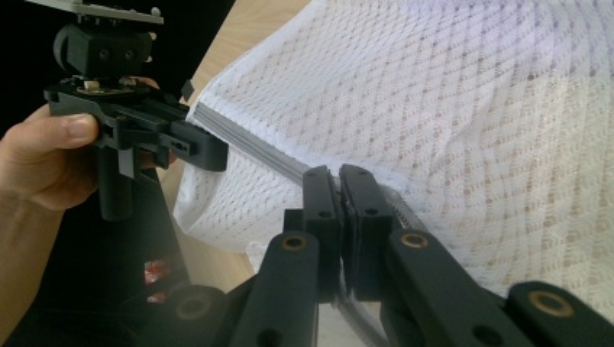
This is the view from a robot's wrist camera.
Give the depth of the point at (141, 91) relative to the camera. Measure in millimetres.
~197 mm.
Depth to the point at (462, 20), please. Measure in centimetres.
~14.2 cm.
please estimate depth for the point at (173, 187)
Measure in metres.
~0.356 m.
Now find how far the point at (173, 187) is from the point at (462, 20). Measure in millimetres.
~320 mm.
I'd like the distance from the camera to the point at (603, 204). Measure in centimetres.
~9.7 cm.
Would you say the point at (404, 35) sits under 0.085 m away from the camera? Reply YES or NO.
NO.
